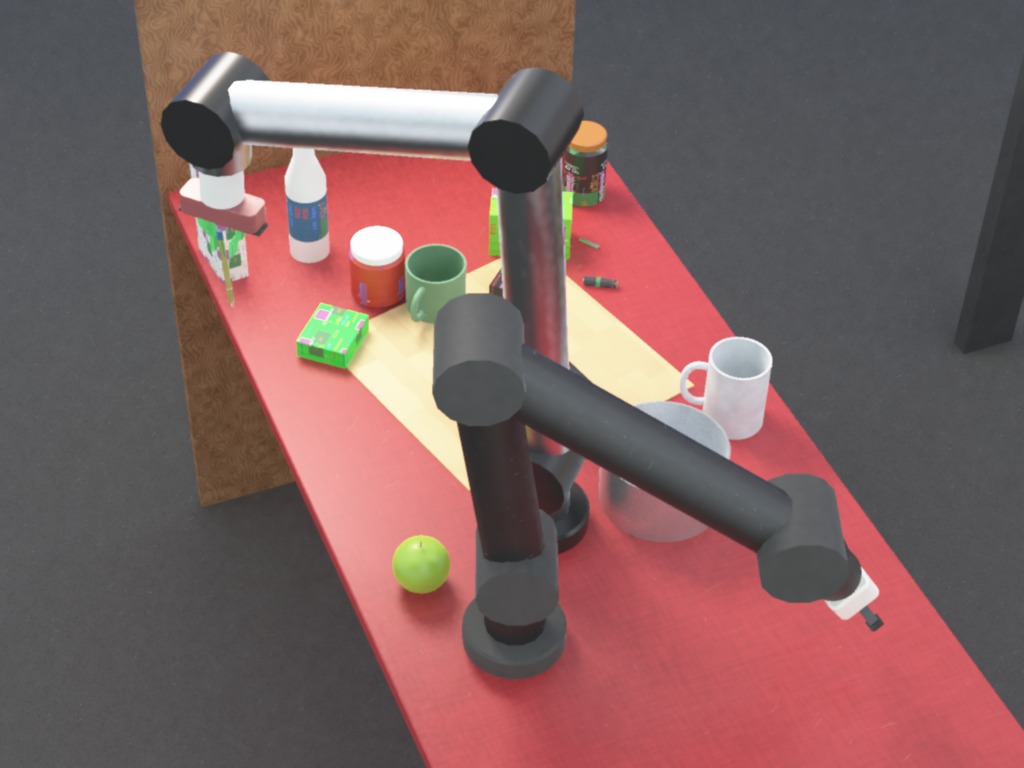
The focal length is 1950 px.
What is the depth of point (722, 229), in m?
4.166
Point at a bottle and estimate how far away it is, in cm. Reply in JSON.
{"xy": [307, 207], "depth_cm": 286.8}
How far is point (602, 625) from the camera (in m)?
2.448
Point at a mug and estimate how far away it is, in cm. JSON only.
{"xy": [433, 280], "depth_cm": 289.9}
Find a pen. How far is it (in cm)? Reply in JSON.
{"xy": [225, 266], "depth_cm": 247.2}
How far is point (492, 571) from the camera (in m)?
2.270
